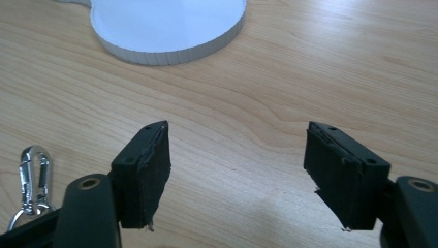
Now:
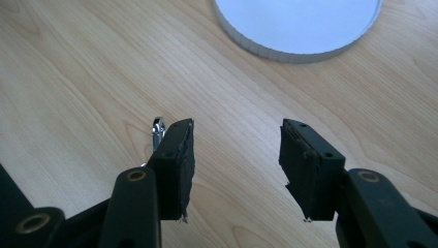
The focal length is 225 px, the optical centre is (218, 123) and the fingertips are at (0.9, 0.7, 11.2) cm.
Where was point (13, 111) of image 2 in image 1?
out of view
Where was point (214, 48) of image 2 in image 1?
[102, 71]
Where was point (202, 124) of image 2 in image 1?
[97, 143]
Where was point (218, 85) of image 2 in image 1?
[110, 101]
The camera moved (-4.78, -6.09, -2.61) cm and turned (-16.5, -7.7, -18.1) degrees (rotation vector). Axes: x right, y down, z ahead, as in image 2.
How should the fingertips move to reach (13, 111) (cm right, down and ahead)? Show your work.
In image 1: out of view, so can't triangulate
Estimated depth ≈ 20.9 cm
Right of the camera ≈ -19.2 cm
Down from the camera ≈ -1.2 cm
From the fingertips = (right, down, depth) − fingertips = (-19.2, -1.2, 20.9) − (0.9, 0.7, 11.2) = (-20.1, -1.9, 9.7) cm
Is that point where the fingertips would close? no
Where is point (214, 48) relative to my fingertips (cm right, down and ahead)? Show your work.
In image 1: (102, 71)
Lens distortion: small
With the camera's turn undone = (102, 71) rotated by (16.5, 7.7, 18.1) degrees = (158, -31)
Shift in y = -31 − 48 = -79 px
Pixels from centre = -31 − 123 = -154 px
Depth = (focal length × move down − pixels from centre × move ahead) ÷ shift = (225 × (-6.09) − (-154) × (-2.61)) ÷ (-79) = (-1370.25 − 401.94) ÷ (-79) = -1772.19 ÷ (-79) = 22.4 cm
Right of the camera = (x − centre x) × depth ÷ focal length = (214 − 218) × 22.4 ÷ 225 = -0.4 cm
Down from the camera = (y − centre y) × depth ÷ focal length = (48 − 123) × 22.4 ÷ 225 = -7.5 cm
From the fingertips = (right, down, depth) − fingertips = (-0.4, -7.5, 22.4) − (0.9, 0.7, 11.2) = (-1.3, -8.2, 11.2) cm
Is that point where the fingertips would close? no
